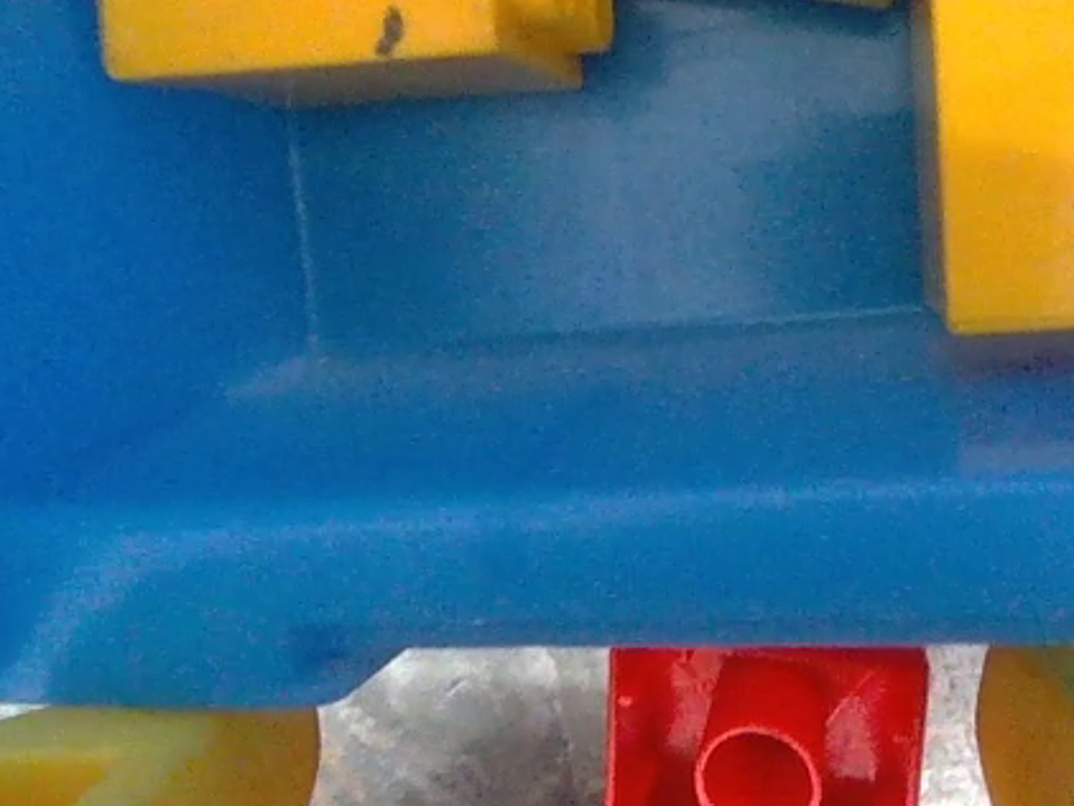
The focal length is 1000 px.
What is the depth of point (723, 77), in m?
0.11
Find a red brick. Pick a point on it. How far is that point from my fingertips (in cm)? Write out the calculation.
Where the fingertips would meet: pixel (649, 689), depth: about 9.3 cm
Red brick: pixel (764, 771), depth: about 10.2 cm
Ahead = object depth - fingertip depth = 10.2 - 9.3 = 0.9 cm
Right of the fingertips: about 1.2 cm
Down from the fingertips: about 1.2 cm
Straight-line distance = sqrt(ahead^2 + right^2 + down^2) = sqrt(0.9^2 + 1.2^2 + 1.2^2) = 1.9 cm
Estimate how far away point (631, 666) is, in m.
0.10
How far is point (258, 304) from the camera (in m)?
0.11
